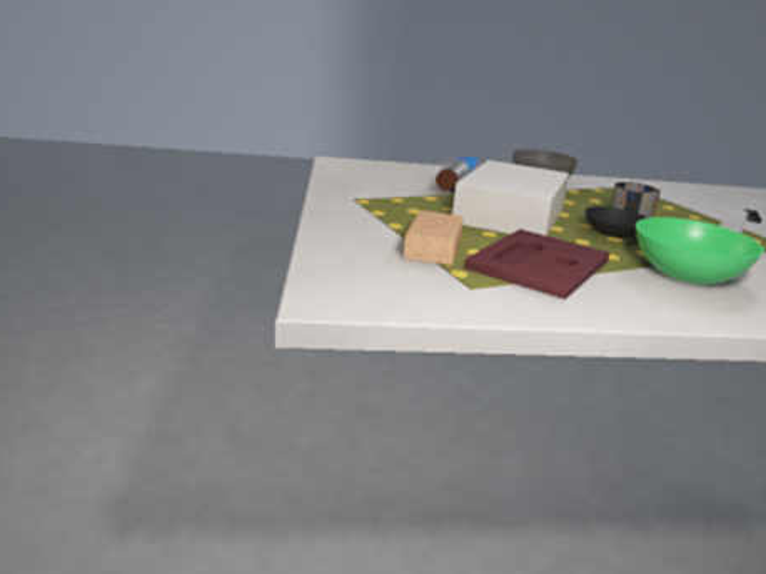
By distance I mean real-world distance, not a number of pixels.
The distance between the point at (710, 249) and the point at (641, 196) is 5.6 in.
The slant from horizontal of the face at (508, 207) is 90°.
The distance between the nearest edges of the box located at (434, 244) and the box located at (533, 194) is 1.9 in.
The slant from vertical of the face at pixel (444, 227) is 90°.
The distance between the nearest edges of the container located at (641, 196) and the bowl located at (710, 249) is 4.1 in.
